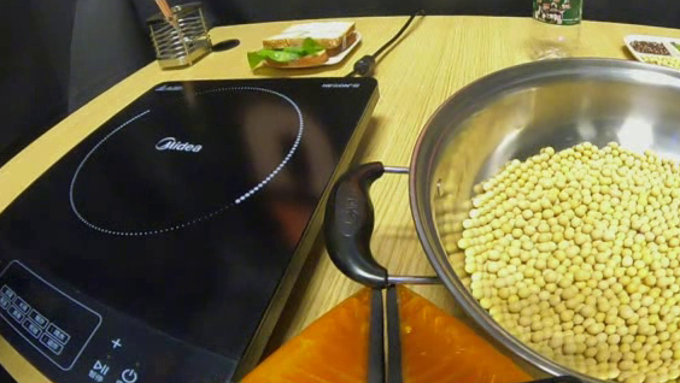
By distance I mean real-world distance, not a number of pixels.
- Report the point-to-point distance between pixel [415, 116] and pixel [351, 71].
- Approximately 0.148 m
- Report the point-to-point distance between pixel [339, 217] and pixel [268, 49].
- Approximately 0.376 m
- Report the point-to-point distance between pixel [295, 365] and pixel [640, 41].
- Approximately 0.602 m
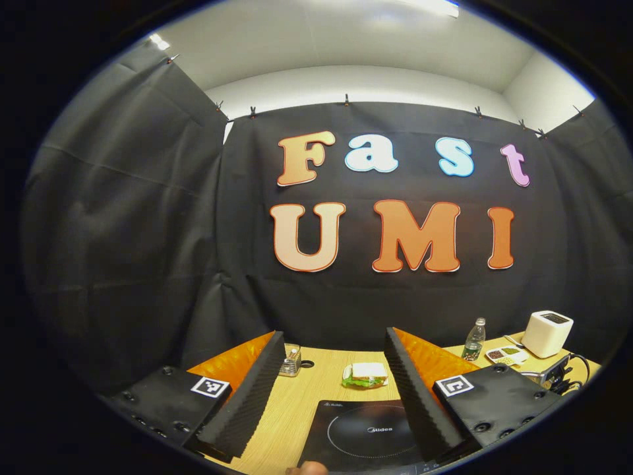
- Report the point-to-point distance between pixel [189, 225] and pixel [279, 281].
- Approximately 0.465 m
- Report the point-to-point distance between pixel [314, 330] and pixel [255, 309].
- Approximately 0.291 m
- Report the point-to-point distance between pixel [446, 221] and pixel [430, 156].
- Approximately 0.348 m
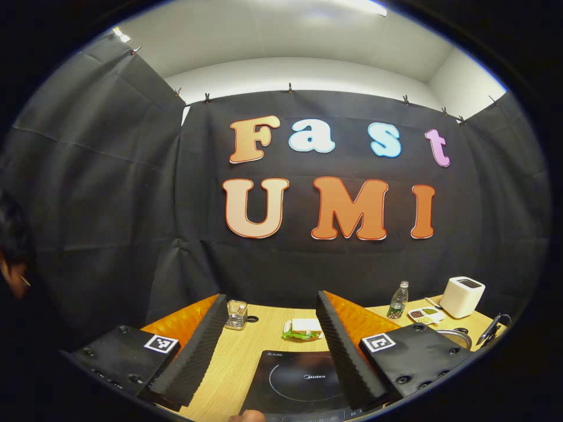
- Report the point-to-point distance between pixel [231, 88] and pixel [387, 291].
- Approximately 1.685 m
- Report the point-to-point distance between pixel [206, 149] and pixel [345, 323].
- Approximately 1.083 m
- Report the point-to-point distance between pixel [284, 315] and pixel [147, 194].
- Approximately 0.840 m
